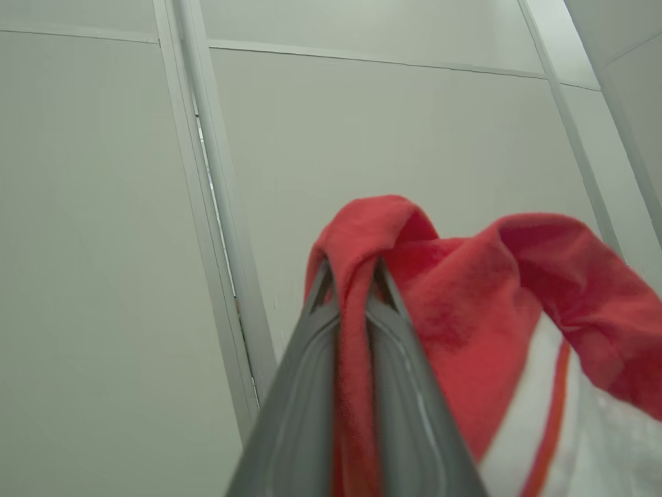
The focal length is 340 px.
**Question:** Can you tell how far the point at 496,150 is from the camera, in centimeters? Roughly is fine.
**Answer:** 74 centimetres

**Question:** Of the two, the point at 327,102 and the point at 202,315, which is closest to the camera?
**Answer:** the point at 202,315

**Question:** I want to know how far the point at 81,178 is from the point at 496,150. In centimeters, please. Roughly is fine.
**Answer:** 78 centimetres

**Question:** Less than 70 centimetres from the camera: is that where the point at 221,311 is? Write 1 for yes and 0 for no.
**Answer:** 1

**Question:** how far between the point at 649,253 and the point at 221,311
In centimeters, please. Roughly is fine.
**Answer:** 112 centimetres

